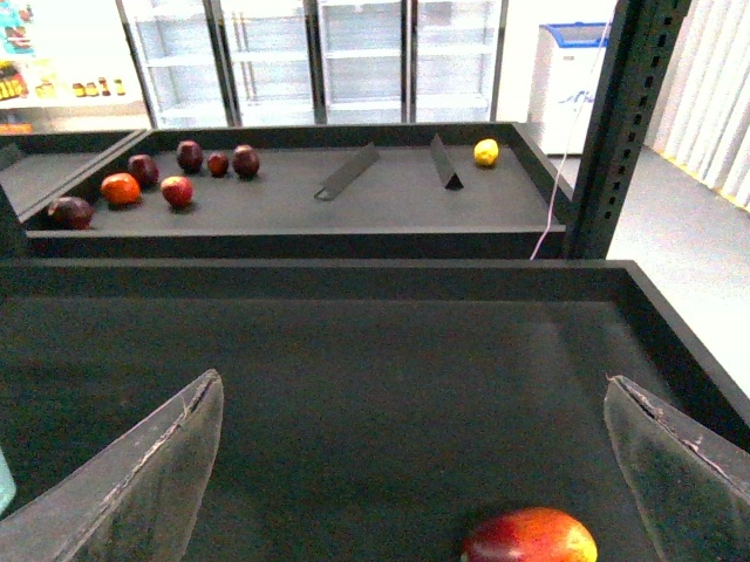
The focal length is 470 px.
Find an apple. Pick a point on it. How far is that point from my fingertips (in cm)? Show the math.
Where the fingertips would meet: pixel (411, 391), depth ≈ 10.0 cm
Apple: pixel (527, 540), depth ≈ 41.3 cm
Forward = object depth - fingertip depth = 41.3 - 10.0 = 31.3 cm
Right of the fingertips ≈ 12.8 cm
Down from the fingertips ≈ 20.4 cm
Distance = √(forward² + right² + down²) = √(31.3² + 12.8² + 20.4²) = 39.5 cm
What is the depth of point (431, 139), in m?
1.506
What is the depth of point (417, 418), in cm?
59.9
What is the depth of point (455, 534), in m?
0.465
